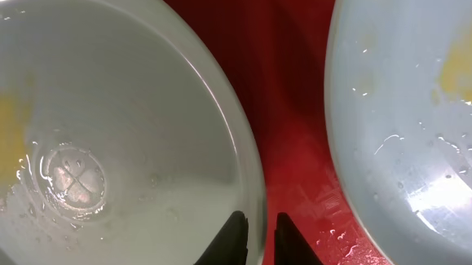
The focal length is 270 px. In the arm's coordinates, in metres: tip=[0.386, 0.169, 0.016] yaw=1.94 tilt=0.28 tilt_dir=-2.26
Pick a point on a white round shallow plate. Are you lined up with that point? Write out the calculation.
White round shallow plate: at (425, 145)
Where the gripper would land: (264, 201)
Error right in the picture ≈ 0.058 m
Error up in the picture ≈ 0.029 m
Picture right, in the arm's axes = (cos(yaw), sin(yaw)) = (cos(1.94), sin(1.94)) = (-0.361, 0.933)
Picture up, in the arm's axes = (-sin(yaw), cos(yaw)) = (-0.933, -0.361)
Move = error right × picture right + error up × picture up = 0.058 × (-0.361, 0.933) + 0.029 × (-0.933, -0.361) = (-0.048, 0.044) m
Target = tip + move = (0.386, 0.169) + (-0.048, 0.044) = (0.338, 0.213) m
Distance to move = √((-0.048)² + 0.044²) = 0.065 m
Lined up (within 0.02 m)? 0.065 ≥ 0.02, so no
